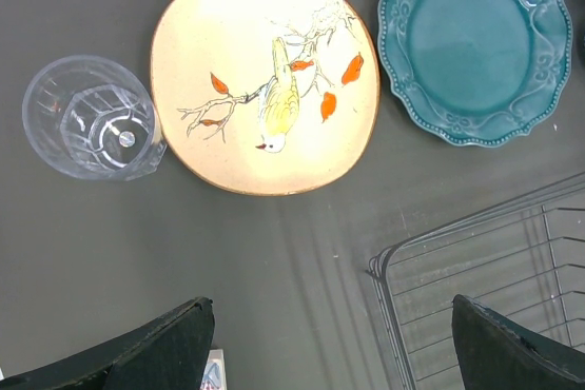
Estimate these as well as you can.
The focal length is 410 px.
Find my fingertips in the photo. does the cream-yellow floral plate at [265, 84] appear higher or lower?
In the photo, the cream-yellow floral plate at [265, 84] appears higher than the fingertips.
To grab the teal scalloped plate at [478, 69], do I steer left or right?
Right, as far as I can tell.
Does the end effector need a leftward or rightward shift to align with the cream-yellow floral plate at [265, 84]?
I'm going with left.
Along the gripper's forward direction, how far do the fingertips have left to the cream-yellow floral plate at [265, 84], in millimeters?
Roughly 278 millimeters.
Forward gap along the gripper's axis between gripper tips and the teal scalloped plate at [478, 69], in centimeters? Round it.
About 33 centimeters along the axis.
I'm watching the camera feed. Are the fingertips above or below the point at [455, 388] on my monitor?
The fingertips appear above the point at [455, 388] in the frame.
